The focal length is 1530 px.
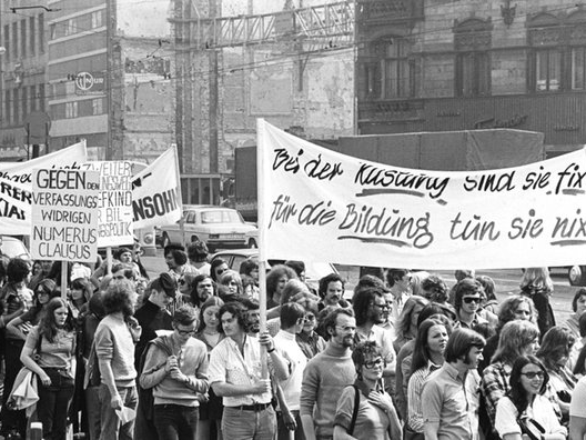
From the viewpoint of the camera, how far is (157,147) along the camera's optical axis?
226 feet

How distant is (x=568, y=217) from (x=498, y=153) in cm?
2253

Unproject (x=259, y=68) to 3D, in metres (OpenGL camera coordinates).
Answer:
(-1.53, 6.84, -69.11)

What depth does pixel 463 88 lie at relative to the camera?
5166cm

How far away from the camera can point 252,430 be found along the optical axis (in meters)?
9.90

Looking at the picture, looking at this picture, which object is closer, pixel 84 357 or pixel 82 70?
pixel 84 357

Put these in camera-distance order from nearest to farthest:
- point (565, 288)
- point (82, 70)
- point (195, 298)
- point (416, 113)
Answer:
point (195, 298) < point (565, 288) < point (416, 113) < point (82, 70)

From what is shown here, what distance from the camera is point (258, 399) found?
9896mm

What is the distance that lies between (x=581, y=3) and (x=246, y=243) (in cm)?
1341

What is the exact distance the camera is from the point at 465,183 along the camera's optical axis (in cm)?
1010

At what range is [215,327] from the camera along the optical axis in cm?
1070

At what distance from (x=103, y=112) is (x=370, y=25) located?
1946cm

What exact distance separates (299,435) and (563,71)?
128 ft

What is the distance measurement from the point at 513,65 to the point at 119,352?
1589 inches

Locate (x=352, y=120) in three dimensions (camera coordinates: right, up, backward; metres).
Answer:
(2.76, 4.63, -71.38)

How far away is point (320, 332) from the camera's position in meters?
9.92

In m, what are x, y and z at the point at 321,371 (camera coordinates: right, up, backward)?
(0.17, -0.91, -9.16)

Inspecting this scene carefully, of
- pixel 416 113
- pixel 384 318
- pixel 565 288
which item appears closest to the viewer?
pixel 384 318

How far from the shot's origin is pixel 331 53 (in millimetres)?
67486

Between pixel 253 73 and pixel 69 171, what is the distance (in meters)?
55.9

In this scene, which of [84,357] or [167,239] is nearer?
[84,357]

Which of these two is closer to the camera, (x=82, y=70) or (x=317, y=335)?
(x=317, y=335)

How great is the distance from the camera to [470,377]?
8.74 metres
